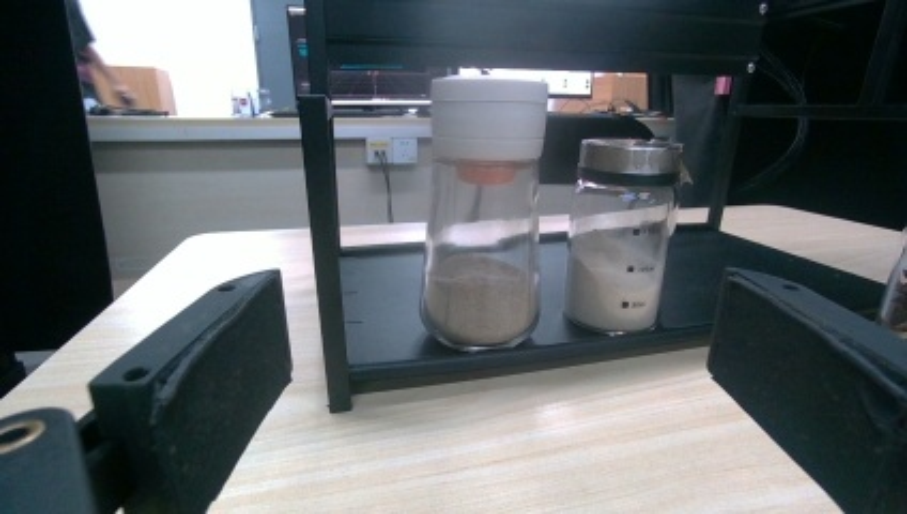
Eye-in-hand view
From this photo, how wide is the white-capped jar at pixel 484,215? Answer in meters. Roughly is fine. Just the number.
0.06

Give the true size of the white-capped jar at pixel 484,215 along its longest axis. Answer in meters. Roughly is fine. Just the number.
0.15

Seen from the camera, which is farther off, the steel-capped jar at pixel 623,234 or the white-capped jar at pixel 484,215?
steel-capped jar

